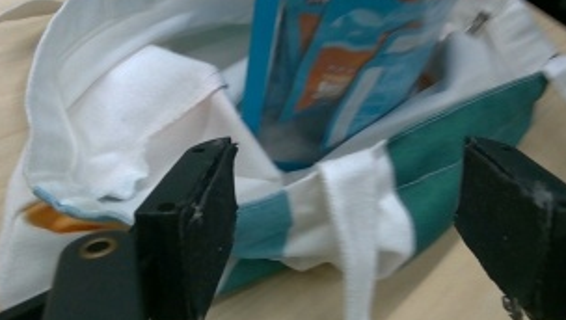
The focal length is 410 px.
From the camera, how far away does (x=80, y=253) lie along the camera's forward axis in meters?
0.067

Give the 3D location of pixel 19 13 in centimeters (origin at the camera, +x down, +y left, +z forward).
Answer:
(-9.4, 16.9, 26.8)

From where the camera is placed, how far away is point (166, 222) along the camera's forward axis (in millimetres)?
68

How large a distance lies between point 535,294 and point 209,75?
0.175 m

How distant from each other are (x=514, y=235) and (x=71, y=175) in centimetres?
19.2

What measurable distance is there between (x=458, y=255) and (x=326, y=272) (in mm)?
78

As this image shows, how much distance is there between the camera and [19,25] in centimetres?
26.9

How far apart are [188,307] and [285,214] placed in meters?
0.100

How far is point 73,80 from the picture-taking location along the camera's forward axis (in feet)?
0.740

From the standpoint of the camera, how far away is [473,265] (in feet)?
0.720

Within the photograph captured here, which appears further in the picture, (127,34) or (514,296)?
(127,34)

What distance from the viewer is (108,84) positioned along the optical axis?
0.227 m

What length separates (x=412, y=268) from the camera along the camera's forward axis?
213 mm

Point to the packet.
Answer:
(360,32)

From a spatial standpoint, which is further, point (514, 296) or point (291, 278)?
point (291, 278)

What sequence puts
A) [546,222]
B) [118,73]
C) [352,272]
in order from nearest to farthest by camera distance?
[546,222] < [352,272] < [118,73]

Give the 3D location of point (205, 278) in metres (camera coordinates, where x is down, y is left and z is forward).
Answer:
(0.022, 0.014, 0.077)

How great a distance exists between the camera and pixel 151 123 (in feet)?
0.696
